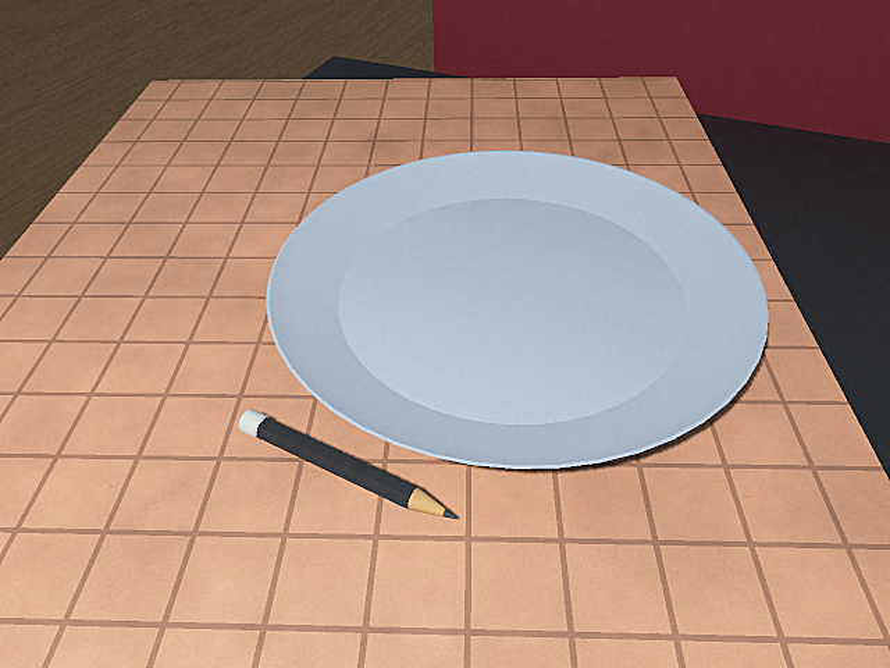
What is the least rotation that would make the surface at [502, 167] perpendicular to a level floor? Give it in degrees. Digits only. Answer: 65
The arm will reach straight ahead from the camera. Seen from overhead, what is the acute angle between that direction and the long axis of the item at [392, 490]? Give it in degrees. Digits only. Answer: 60
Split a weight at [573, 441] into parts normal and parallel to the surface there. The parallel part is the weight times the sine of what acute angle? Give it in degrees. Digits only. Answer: 24
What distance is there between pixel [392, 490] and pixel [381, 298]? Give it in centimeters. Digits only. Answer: 12
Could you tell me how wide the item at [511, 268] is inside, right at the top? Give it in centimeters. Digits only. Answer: 25
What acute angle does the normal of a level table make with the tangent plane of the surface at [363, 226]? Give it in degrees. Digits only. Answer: 67
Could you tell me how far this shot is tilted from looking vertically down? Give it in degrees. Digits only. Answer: 47
